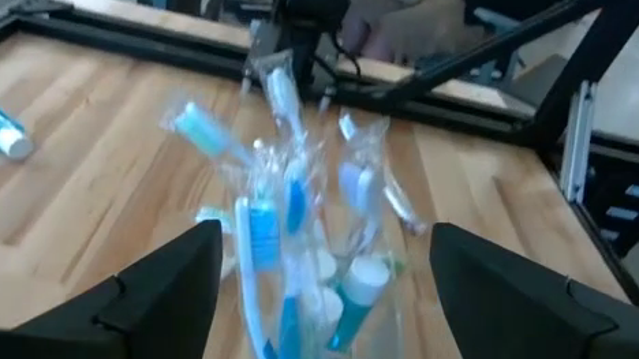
**Question:** From this vantage point, how far off is the surface at (333, 266), in centimetres?
**Answer:** 25.4 cm.

**Question:** Compute the norm of the vector from the surface at (206, 281) to the surface at (395, 152). Measure in centimetres.
**Answer:** 47.7 cm.

**Question:** Is it the surface at (515, 298) or the surface at (503, 130) that's closer to the camera?
**Answer:** The surface at (515, 298).

